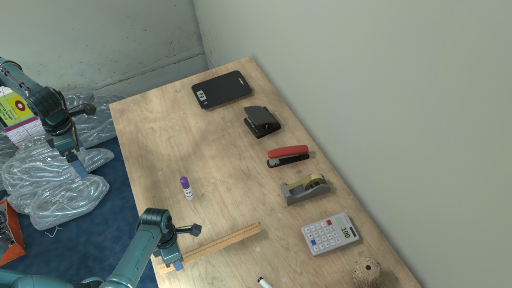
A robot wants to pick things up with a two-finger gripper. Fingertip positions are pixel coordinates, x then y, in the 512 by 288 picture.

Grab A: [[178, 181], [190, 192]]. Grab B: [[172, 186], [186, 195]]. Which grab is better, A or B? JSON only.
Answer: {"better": "A", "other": "slips"}

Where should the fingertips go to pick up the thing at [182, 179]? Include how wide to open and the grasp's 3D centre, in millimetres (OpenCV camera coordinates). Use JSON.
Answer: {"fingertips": [[179, 192], [192, 179]], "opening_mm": 61, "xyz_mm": [-224, 133, 1337]}

